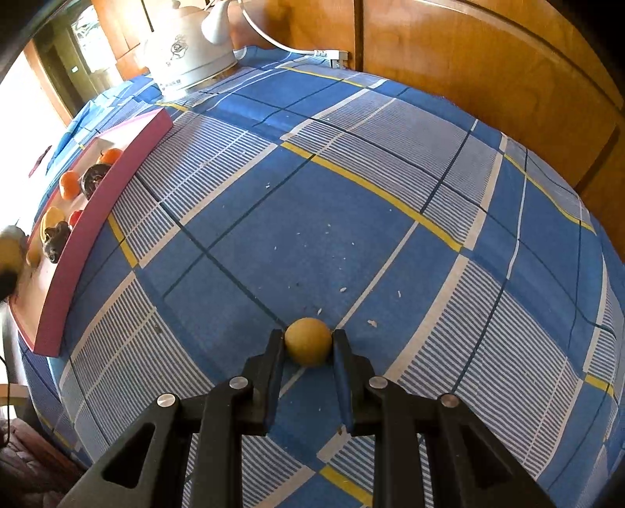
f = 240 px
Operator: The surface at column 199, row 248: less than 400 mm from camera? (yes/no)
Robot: yes
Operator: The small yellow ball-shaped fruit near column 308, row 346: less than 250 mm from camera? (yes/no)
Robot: yes
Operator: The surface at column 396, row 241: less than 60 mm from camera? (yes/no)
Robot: no
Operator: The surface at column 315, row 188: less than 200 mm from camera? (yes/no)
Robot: yes
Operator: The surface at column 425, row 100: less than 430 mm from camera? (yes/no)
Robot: yes
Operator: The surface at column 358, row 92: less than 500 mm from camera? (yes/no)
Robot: yes
